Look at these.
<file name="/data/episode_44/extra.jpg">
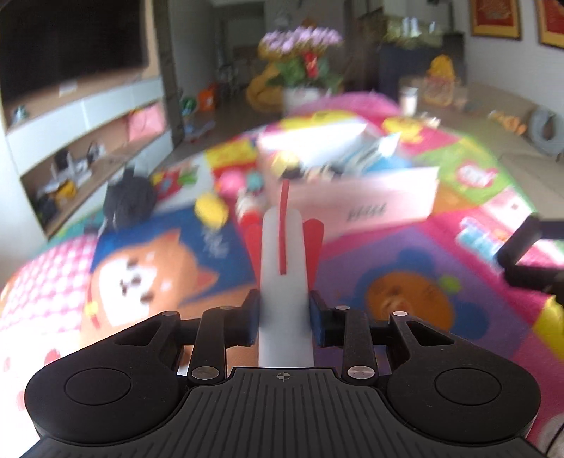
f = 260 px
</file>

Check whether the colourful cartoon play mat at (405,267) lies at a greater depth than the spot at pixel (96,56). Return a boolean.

false

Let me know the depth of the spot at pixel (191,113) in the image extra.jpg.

2942 mm

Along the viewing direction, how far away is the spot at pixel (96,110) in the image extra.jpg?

1169 mm

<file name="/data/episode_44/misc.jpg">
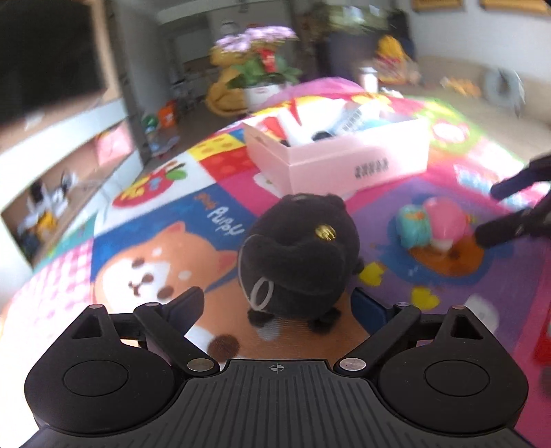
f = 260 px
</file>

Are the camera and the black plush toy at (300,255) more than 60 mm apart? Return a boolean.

true

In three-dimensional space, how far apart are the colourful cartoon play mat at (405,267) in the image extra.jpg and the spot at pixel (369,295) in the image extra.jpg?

58 mm

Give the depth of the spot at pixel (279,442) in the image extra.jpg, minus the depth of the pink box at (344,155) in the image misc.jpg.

-218 mm

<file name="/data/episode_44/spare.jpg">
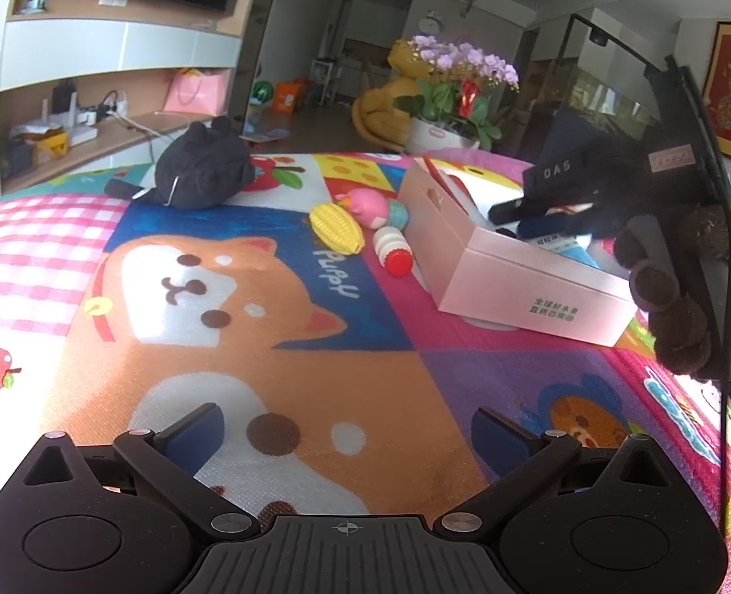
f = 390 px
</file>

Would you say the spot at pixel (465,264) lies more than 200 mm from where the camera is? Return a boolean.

true

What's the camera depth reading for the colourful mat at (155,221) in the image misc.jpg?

310 mm

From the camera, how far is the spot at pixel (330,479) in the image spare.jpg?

148 mm

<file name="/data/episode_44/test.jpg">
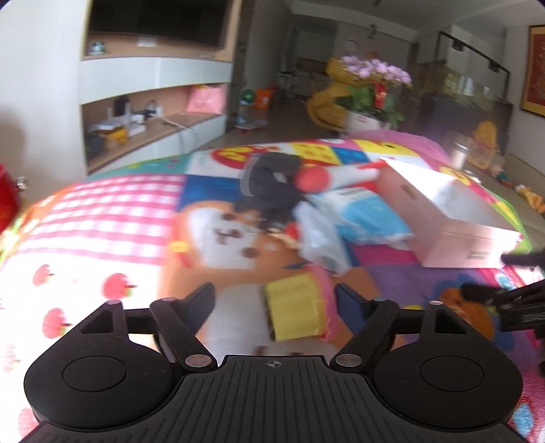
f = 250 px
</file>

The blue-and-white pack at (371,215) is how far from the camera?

268 mm

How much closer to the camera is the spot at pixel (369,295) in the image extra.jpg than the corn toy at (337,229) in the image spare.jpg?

80 mm

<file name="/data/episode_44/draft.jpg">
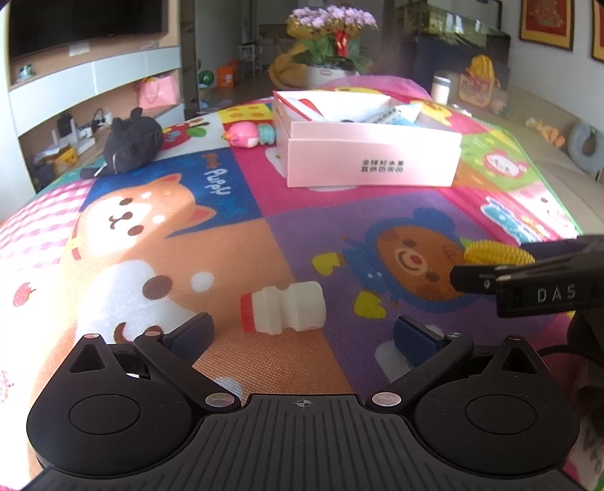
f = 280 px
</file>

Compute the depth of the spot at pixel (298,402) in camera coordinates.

60 mm

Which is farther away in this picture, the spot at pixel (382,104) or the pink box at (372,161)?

the spot at pixel (382,104)

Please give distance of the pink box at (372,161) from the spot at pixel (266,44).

5890 mm

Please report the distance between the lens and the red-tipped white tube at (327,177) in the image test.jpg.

293 mm

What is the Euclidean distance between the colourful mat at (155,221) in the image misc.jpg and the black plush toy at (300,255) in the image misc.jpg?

254 mm

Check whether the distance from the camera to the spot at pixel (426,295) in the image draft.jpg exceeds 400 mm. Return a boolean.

false

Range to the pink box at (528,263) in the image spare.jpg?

269 mm

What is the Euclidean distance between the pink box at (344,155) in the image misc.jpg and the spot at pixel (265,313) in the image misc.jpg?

177 mm

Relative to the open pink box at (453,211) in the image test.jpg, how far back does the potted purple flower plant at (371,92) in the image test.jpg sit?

748 mm

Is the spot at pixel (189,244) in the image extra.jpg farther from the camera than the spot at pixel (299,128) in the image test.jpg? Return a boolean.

false

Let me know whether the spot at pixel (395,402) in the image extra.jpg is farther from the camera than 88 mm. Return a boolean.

false

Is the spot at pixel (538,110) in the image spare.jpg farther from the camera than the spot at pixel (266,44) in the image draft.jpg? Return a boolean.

false

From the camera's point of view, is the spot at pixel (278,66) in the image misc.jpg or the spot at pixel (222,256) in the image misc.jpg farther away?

the spot at pixel (278,66) in the image misc.jpg

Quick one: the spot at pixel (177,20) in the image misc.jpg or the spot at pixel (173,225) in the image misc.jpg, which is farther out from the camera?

the spot at pixel (177,20) in the image misc.jpg

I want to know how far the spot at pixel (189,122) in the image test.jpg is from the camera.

1815 mm

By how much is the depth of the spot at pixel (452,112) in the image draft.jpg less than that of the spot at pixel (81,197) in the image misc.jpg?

715 mm

